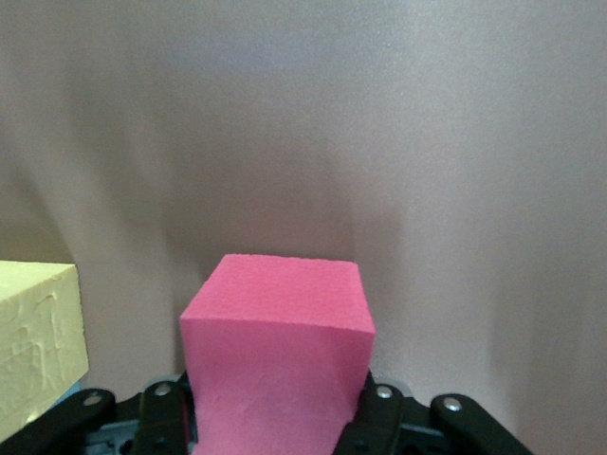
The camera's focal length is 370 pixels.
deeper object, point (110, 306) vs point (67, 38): Point (110, 306)
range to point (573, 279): 166 millimeters
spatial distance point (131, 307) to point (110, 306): 11 millimeters
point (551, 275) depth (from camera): 166 millimeters
